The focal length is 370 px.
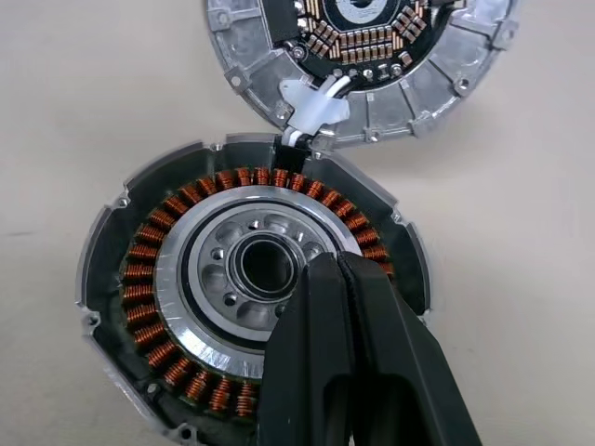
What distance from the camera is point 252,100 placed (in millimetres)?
117

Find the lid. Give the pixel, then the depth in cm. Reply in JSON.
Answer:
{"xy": [372, 65], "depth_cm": 11.7}

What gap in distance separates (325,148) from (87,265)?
78mm

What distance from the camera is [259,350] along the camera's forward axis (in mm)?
91

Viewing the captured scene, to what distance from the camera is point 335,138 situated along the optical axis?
0.402ft

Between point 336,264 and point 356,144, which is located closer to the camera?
point 336,264

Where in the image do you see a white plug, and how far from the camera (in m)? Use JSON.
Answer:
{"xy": [311, 111], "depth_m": 0.118}

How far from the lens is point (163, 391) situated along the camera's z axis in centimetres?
8.4

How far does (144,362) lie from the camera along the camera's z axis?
0.087 meters

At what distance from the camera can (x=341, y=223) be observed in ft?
0.378

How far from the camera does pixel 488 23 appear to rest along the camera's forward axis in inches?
4.24

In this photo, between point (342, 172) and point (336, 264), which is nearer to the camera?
point (336, 264)

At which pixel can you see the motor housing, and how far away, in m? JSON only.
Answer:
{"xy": [178, 269], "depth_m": 0.098}

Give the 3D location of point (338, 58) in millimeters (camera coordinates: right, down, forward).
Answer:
(14, -52, 115)

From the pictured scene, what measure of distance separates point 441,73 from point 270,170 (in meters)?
0.063

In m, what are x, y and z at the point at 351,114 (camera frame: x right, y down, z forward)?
(0.019, -0.036, 0.120)

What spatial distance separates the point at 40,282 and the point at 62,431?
0.146ft

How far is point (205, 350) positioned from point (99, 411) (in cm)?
3.8

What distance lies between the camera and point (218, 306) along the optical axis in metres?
0.095
